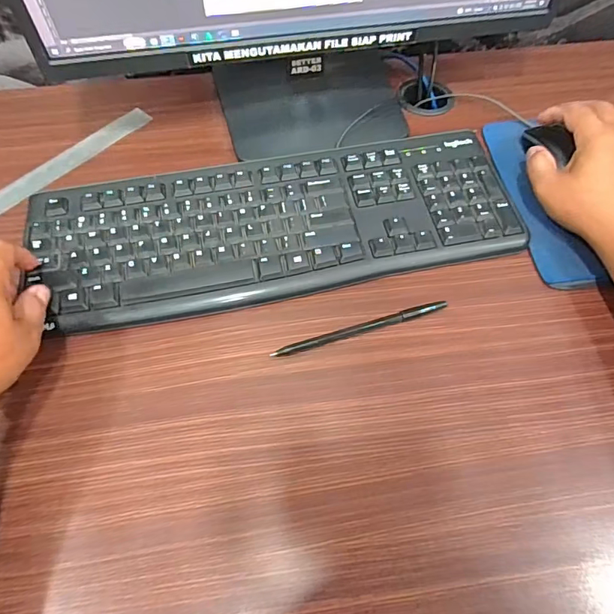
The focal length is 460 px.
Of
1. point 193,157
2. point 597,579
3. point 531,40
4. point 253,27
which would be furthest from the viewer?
point 531,40

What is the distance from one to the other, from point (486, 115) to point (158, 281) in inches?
15.48

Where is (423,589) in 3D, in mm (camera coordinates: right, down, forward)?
(73, 178, 287)

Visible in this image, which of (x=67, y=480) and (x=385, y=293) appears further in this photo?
(x=385, y=293)

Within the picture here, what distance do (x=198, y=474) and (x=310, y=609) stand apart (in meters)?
0.112

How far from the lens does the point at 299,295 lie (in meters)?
0.387

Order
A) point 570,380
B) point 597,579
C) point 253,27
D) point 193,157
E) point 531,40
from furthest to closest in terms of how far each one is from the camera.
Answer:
point 531,40, point 193,157, point 253,27, point 570,380, point 597,579

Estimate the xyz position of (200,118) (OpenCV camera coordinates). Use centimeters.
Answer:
(-11.8, -20.9, 50.8)

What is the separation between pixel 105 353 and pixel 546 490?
34.5cm

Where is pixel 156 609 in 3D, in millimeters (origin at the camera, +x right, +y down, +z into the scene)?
(-93, 188, 283)

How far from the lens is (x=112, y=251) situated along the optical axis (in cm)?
39.1

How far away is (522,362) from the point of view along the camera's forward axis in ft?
1.197

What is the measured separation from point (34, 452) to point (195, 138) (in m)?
0.337

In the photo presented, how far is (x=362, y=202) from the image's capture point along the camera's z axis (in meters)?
0.421

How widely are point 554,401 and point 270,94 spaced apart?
419mm

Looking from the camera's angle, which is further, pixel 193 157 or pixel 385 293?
pixel 193 157

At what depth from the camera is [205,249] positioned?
394 millimetres

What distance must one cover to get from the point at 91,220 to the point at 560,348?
417 millimetres

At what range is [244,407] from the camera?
0.346m

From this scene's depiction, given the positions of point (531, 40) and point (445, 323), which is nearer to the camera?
point (445, 323)

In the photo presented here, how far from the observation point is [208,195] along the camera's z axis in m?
0.421

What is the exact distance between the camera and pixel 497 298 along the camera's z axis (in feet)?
1.283

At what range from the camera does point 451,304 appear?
0.384 metres
